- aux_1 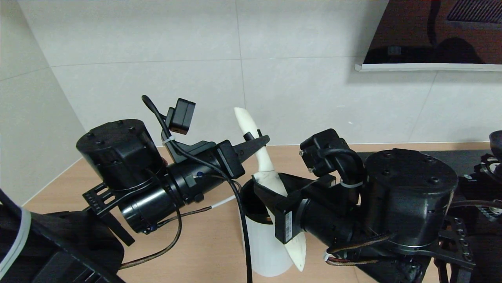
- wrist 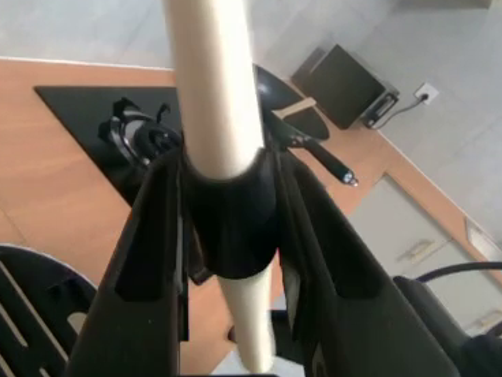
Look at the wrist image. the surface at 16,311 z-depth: 8.3 in
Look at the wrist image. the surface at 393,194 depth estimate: 60.7 in
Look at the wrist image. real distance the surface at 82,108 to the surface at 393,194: 44.1 in
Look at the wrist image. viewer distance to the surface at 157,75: 41.2 in
